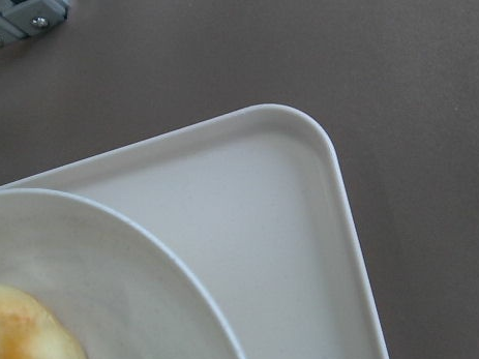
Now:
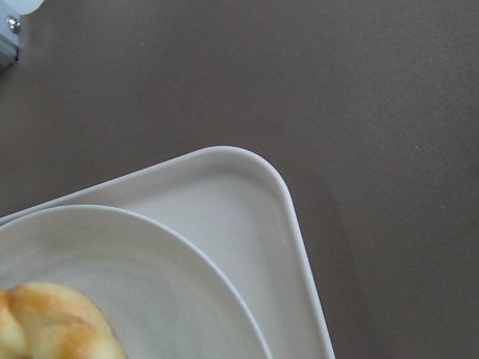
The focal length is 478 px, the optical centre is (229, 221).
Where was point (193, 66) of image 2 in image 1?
[240, 28]
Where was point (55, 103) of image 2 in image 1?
[102, 62]
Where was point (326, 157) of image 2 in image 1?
[369, 117]
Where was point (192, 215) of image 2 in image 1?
[239, 170]
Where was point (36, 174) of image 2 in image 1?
[85, 130]
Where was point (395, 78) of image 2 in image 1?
[438, 42]
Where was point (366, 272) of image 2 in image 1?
[405, 225]
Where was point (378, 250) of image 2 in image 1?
[416, 205]
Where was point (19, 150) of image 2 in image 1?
[67, 107]
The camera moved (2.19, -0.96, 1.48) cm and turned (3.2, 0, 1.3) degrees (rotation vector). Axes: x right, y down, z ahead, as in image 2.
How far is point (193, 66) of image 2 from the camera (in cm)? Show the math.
In image 1: (240, 28)
Lens distortion: small
Corrected for the turn = (240, 28) rotated by (-3.2, 0, -1.3) degrees = (236, 58)
Shift in x = 236 - 193 = 43 px
Pixels from centre = 236 - 229 = 7 px
Depth = (focal length · move right - pixels from centre · move ahead) / shift = (478 · 2.19 - 7 · 1.48) / 43 = (1046.82 - 10.36) / 43 = 1036.46 / 43 = 24.1 cm
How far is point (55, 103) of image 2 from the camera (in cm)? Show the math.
In image 1: (102, 62)
Lens distortion: small
Corrected for the turn = (102, 62) rotated by (-3.2, 0, -1.3) degrees = (101, 94)
Shift in x = 101 - 55 = 46 px
Pixels from centre = 101 - 229 = -128 px
Depth = (focal length · move right - pixels from centre · move ahead) / shift = (478 · 2.19 - (-128) · 1.48) / 46 = (1046.82 - (-189.44)) / 46 = 1236.26 / 46 = 26.9 cm
